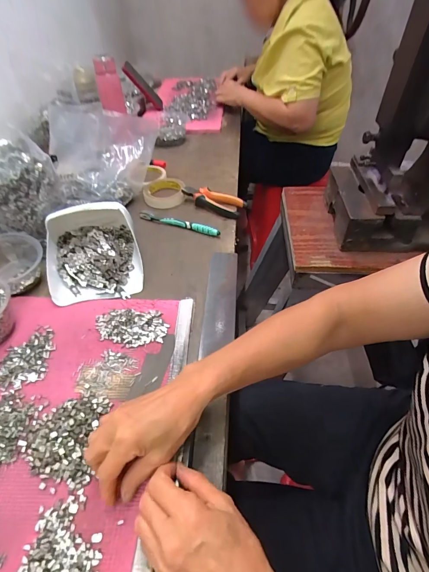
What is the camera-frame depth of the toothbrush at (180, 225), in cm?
64.8
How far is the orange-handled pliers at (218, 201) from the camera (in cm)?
69.0
